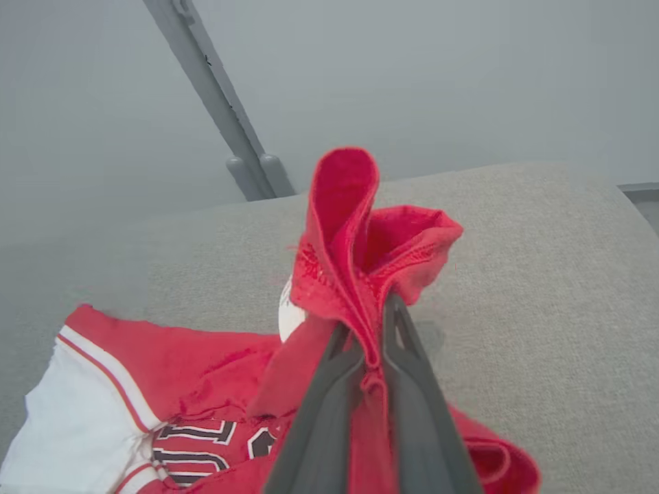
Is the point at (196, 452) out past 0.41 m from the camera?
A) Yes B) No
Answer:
B
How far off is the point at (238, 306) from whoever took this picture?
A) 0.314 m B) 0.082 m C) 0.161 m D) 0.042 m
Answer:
A
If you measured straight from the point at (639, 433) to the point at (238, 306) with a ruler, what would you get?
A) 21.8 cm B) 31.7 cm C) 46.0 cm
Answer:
B
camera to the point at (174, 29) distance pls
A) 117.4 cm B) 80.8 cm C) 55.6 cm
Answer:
C
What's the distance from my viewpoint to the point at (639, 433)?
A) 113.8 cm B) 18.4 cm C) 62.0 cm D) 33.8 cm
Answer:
B
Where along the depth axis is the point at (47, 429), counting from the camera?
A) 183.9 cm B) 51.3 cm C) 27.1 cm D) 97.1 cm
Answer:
C
